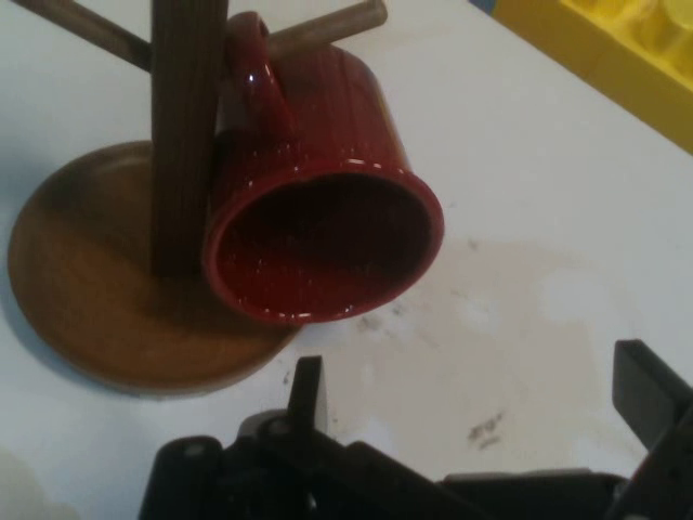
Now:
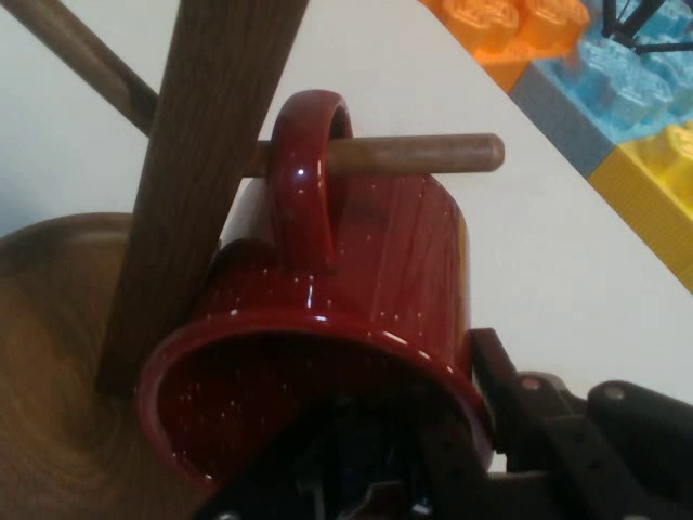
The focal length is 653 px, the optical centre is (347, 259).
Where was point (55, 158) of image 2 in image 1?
[44, 119]
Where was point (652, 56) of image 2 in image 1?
out of view
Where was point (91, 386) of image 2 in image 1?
[148, 274]
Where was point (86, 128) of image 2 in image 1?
[56, 88]
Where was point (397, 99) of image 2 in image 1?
out of view
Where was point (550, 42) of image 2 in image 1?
out of view
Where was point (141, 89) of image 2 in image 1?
[133, 38]
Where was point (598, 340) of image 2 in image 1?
[518, 144]
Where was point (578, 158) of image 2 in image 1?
out of view
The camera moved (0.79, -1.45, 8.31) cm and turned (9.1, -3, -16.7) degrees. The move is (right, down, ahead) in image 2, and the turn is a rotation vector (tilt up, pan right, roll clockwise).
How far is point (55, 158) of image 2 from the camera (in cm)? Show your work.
In image 1: (44, 119)
Lens distortion: small
Without the rotation = (44, 119) rotated by (-9.1, 3, 16.7) degrees = (128, 153)
Disparity in x = 128 - 55 = 73 px
Pixels from centre = 128 - 347 = -219 px
Depth = (focal length * move right - pixels from centre * move ahead) / disparity = (653 * 0.79 - (-219) * 8.31) / 73 = (515.87 - (-1819.89)) / 73 = 2335.76 / 73 = 32.0 cm
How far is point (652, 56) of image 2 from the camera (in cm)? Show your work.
In image 1: out of view, so can't triangulate
Depth ~ 89.5 cm
